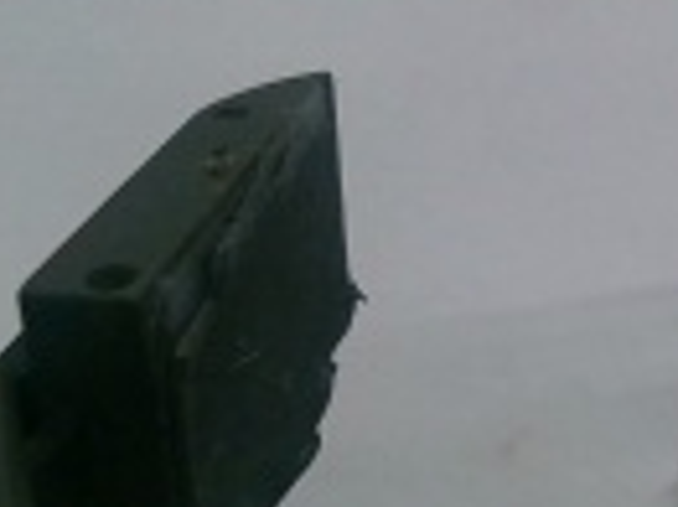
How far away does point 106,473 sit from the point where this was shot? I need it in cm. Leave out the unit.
7.4
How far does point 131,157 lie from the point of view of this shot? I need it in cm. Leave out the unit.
27.4
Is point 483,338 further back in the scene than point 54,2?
no
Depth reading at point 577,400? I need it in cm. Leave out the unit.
22.6
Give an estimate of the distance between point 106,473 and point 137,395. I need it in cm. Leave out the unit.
0.6
